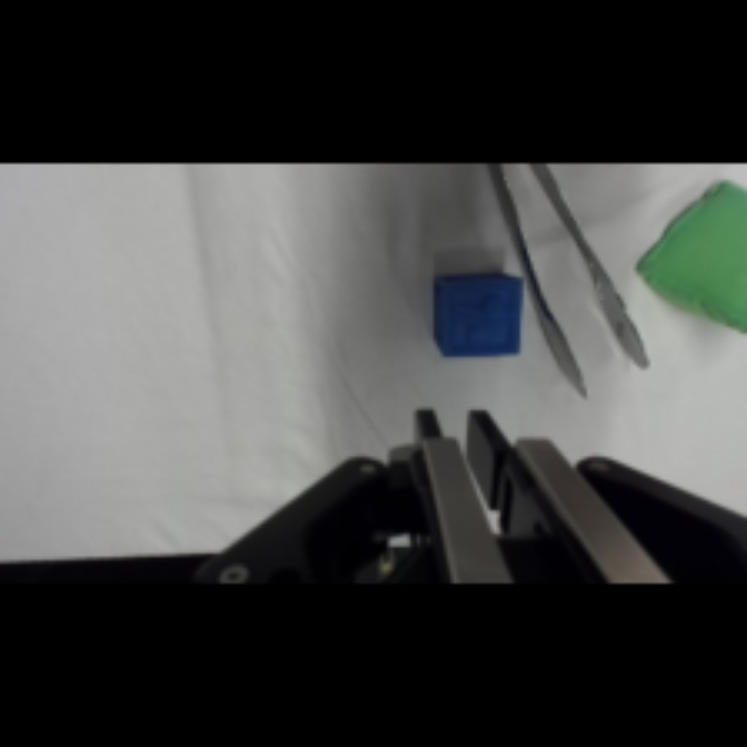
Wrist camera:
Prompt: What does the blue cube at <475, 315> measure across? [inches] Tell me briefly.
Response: Roughly 2.4 inches.

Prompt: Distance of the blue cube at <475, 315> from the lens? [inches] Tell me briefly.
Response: The depth is 11.6 inches.

